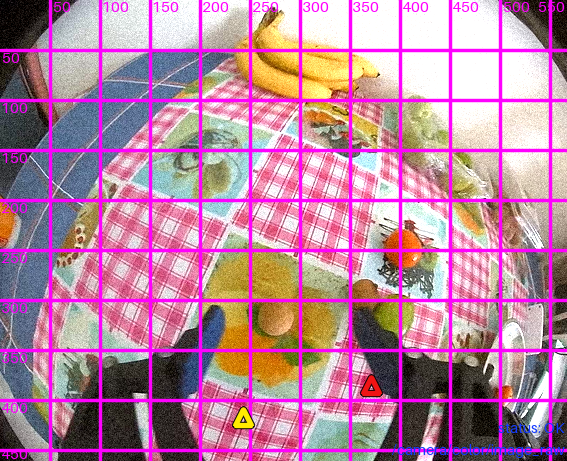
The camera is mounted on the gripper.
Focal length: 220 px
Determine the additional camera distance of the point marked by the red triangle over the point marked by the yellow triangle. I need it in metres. 0.027 m.
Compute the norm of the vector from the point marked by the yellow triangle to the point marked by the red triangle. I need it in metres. 0.113 m.
